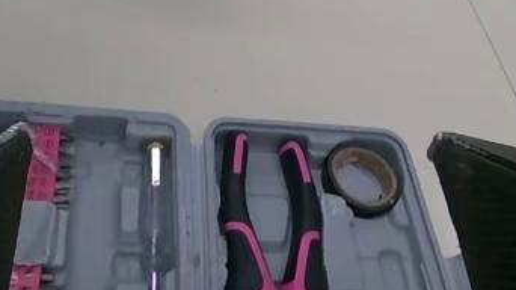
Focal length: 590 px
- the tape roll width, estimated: 4.3 cm
